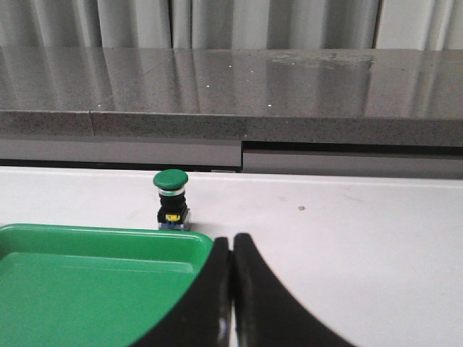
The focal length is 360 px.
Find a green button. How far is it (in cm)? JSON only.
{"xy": [172, 178], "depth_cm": 38.7}
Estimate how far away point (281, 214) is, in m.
0.459
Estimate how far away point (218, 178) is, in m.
0.544
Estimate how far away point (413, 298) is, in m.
0.335
